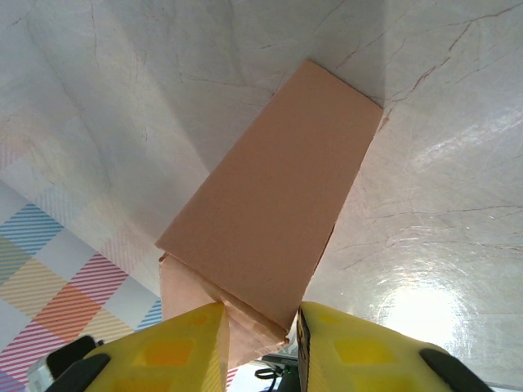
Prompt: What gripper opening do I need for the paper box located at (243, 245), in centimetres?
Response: Around 4.0 cm across.

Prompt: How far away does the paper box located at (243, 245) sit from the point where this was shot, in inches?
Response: Its depth is about 3.5 in.

